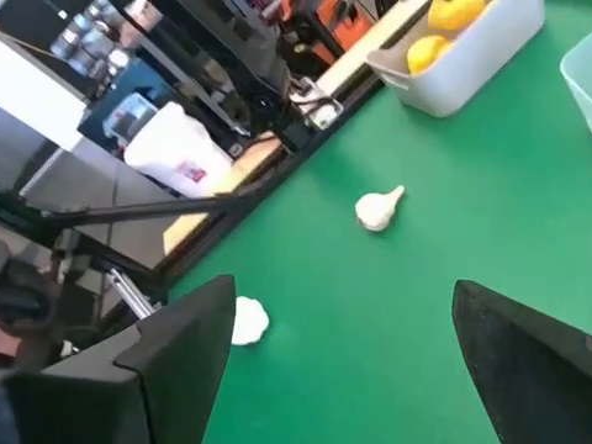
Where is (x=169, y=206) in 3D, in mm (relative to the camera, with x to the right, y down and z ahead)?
(-197, -24, 633)

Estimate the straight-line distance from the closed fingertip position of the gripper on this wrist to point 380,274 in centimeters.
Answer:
33.9

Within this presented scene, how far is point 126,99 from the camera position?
245.4 cm

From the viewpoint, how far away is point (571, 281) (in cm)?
30.9

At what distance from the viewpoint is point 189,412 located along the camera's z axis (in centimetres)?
7.6

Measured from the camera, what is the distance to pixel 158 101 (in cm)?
254.3

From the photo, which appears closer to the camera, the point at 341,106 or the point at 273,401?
the point at 273,401

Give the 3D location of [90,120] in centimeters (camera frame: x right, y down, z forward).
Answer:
(-124.7, -61.9, 247.3)

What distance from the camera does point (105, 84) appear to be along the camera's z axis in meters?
2.494

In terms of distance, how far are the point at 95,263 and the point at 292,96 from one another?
1.356 feet

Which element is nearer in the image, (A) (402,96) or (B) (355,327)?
(B) (355,327)

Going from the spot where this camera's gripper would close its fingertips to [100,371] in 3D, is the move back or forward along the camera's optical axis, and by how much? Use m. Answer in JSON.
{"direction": "back", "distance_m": 0.050}

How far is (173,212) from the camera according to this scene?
0.636 metres

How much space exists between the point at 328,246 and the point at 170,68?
100.25 inches

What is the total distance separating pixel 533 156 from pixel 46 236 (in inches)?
25.27

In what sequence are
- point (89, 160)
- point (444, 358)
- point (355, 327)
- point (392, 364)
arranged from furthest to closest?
1. point (89, 160)
2. point (355, 327)
3. point (392, 364)
4. point (444, 358)

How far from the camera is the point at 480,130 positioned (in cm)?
45.3

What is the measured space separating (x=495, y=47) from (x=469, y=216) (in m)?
0.212

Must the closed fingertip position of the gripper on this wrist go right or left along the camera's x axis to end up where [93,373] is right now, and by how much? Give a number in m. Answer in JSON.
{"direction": "left", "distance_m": 0.043}

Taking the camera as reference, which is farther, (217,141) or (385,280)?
(217,141)

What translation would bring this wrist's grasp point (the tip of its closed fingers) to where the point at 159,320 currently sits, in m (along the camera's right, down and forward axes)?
(-0.040, -0.001, -0.031)

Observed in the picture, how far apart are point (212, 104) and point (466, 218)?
2.608 meters

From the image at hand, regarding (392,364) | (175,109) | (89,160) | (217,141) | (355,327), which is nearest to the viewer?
(392,364)

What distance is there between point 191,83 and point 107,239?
2314 mm

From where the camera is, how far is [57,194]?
3905 mm

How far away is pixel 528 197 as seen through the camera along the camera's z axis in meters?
0.371

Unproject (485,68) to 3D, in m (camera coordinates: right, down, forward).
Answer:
(0.226, -0.183, 0.468)
